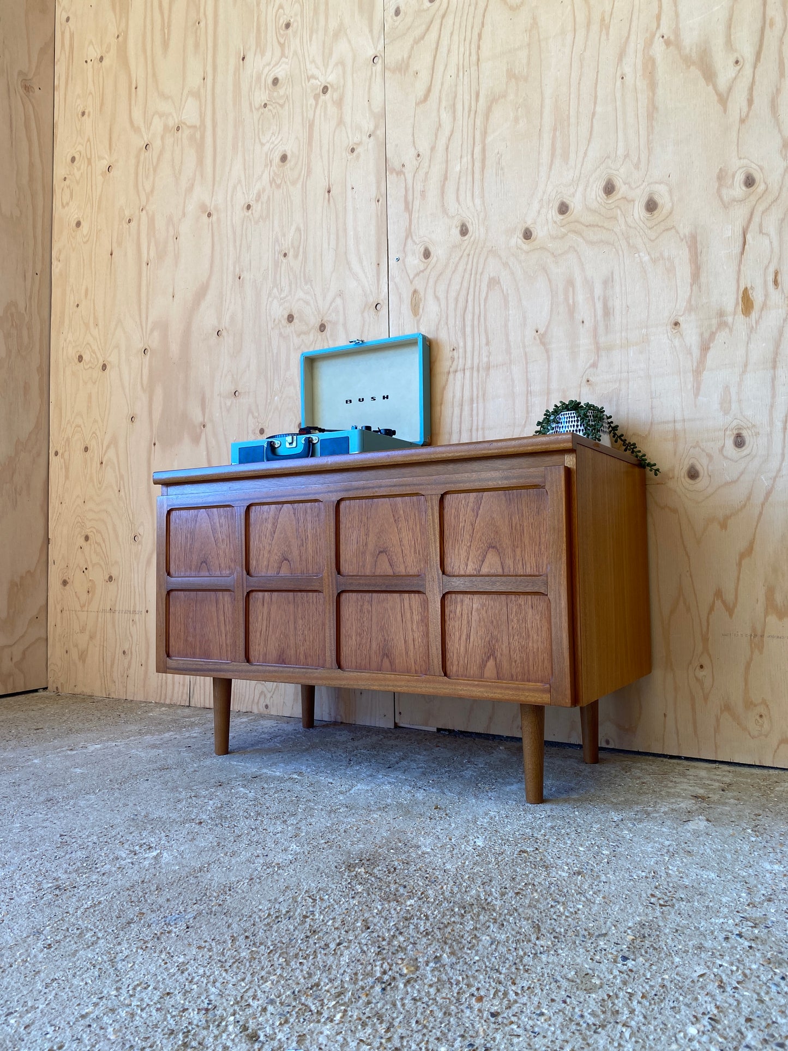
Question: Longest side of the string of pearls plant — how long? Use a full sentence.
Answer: The real-world length of the string of pearls plant comes to approximately 0.29 metres.

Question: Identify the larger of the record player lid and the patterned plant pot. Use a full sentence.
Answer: Comparing the real dimensions of the record player lid and the patterned plant pot, the bigger is the record player lid.

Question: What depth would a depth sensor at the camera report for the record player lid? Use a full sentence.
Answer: The record player lid sits 2.73 metres from the camera.

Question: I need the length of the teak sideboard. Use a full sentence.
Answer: The maximum extent of the teak sideboard is roughly 1.03 metres.

